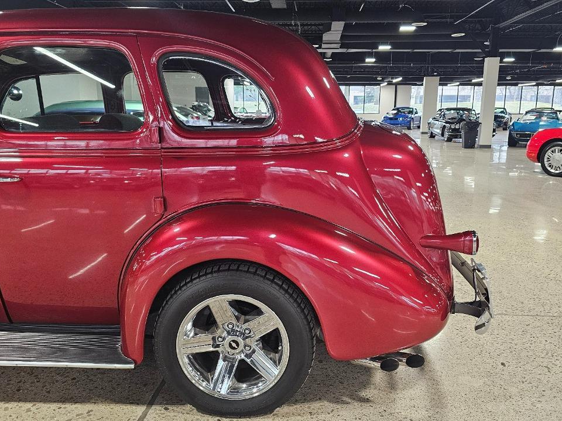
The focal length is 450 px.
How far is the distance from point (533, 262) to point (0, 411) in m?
4.17

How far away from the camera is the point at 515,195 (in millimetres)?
7228

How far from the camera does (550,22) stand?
654 inches

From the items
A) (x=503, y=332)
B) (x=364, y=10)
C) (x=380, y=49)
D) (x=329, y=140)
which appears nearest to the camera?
(x=329, y=140)

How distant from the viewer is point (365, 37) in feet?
60.7

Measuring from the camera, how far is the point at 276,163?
201cm

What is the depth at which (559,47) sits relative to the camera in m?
17.8

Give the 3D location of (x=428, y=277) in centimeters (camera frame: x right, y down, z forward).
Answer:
(70, 32, 211)

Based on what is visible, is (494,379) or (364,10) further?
(364,10)

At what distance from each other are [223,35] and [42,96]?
1.17 metres

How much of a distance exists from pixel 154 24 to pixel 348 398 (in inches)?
78.8

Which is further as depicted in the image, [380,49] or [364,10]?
[380,49]

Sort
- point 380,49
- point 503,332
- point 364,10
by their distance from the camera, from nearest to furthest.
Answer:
point 503,332, point 364,10, point 380,49

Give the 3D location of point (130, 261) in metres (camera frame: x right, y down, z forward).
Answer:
(-0.69, 0.23, 2.10)

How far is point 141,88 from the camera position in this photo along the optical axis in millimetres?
2061

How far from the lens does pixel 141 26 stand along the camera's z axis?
2041 mm

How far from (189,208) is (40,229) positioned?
2.27 ft

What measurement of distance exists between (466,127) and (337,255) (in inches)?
627

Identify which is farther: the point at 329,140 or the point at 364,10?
the point at 364,10

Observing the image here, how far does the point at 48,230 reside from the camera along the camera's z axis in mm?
2105

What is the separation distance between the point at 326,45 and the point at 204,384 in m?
19.4

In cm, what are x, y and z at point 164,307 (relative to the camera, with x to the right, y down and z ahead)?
(-51, 42, 200)

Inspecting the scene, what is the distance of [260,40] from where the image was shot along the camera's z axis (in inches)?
81.9
